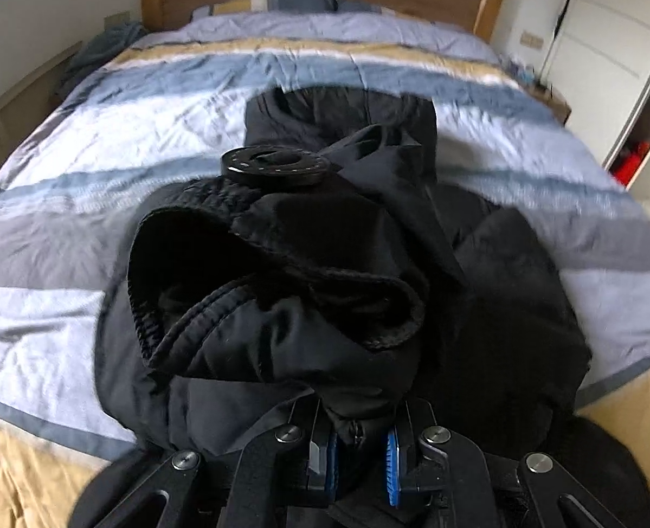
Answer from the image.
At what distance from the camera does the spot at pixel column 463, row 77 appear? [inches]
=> The depth is 39.6 inches.
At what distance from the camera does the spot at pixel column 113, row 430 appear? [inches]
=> The depth is 9.6 inches.
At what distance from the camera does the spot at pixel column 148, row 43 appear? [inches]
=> The depth is 42.0 inches.
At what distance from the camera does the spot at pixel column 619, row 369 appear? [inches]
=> The depth is 12.2 inches.
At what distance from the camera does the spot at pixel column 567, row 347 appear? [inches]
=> The depth is 9.3 inches.
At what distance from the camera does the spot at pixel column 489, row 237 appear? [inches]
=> The depth is 12.8 inches.
